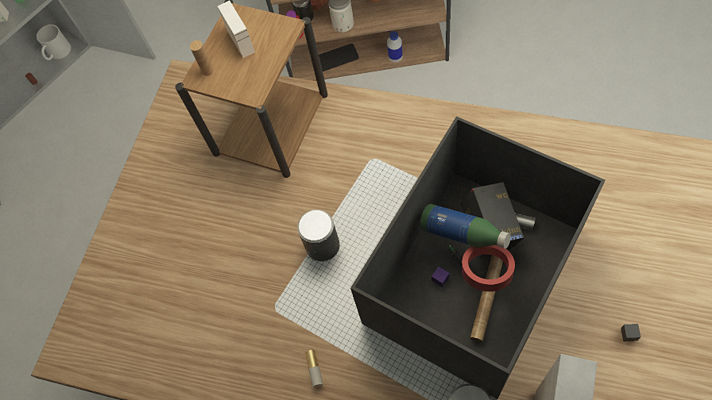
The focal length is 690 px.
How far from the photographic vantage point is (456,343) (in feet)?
3.756

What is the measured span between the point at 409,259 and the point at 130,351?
606 mm

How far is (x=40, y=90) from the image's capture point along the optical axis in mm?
2625

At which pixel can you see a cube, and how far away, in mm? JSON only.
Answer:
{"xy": [630, 332], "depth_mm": 1315}

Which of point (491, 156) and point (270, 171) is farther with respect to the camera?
point (270, 171)

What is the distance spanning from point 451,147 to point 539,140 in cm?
26.8

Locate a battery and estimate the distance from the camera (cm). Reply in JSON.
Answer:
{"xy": [314, 368], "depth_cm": 135.1}

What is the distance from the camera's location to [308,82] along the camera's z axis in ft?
5.531

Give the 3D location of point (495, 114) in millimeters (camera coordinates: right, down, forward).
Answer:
(321, -196, 1592)

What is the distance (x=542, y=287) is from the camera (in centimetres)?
139.5

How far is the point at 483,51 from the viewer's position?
2.512m

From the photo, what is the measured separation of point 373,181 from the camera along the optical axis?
1.545 meters

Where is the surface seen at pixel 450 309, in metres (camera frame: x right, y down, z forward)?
(0.190, 0.222, 1.394)

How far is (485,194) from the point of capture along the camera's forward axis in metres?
1.379

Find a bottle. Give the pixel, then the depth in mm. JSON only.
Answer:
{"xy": [462, 228], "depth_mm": 1309}

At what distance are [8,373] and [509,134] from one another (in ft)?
5.534

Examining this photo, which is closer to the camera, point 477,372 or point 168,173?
point 477,372

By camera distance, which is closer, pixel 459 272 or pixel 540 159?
pixel 540 159

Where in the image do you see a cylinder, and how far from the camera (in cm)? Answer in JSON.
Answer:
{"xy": [202, 58], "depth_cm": 134.1}

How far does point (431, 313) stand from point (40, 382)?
1.379m

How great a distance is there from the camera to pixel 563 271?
1.410 metres
